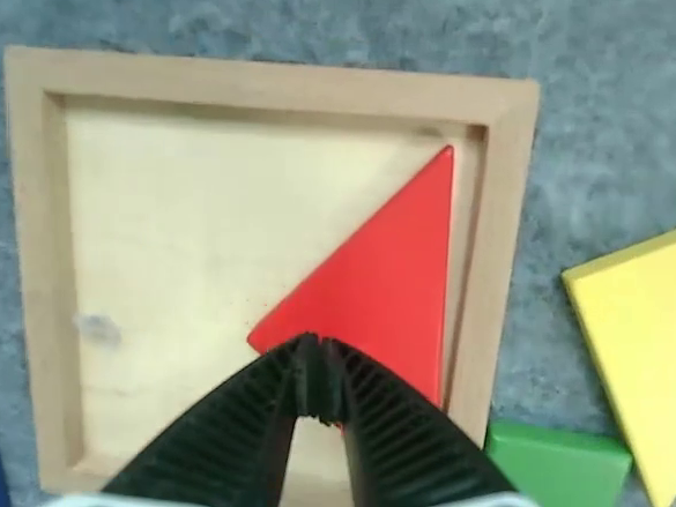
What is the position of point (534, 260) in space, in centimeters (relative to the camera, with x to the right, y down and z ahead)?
(4.9, 0.2, 12.8)

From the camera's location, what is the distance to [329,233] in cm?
13.0

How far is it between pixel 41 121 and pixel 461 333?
4.44 inches

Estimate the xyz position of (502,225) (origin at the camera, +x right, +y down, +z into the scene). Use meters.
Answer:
(0.038, -0.006, 0.119)

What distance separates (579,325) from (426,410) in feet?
0.187

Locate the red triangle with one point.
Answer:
(393, 286)

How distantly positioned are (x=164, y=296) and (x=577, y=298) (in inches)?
4.09

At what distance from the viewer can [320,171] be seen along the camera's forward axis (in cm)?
12.5

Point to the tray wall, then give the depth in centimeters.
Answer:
[497, 263], 12.1 centimeters

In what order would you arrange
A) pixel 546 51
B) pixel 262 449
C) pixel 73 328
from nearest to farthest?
pixel 262 449
pixel 546 51
pixel 73 328

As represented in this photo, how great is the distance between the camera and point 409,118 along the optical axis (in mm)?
116

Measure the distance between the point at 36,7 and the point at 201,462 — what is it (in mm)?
115

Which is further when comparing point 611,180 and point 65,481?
point 65,481

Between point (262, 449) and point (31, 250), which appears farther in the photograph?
point (31, 250)

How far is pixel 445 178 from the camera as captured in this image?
0.388 ft

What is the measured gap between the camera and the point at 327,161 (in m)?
0.124

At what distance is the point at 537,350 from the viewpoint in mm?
134

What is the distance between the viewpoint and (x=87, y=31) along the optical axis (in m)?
0.129

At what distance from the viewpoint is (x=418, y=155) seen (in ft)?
0.396

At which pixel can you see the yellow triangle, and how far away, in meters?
(653, 343), 0.120 meters
